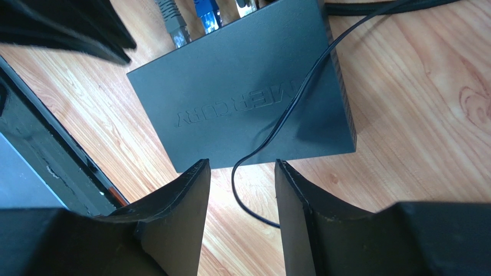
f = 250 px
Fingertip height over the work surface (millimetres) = 62
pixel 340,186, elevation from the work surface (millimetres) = 0
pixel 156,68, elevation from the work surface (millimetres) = 30
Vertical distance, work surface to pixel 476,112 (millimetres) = 0
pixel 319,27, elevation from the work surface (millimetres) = 31
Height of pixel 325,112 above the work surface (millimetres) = 30
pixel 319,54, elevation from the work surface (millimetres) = 31
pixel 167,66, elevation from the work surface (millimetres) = 29
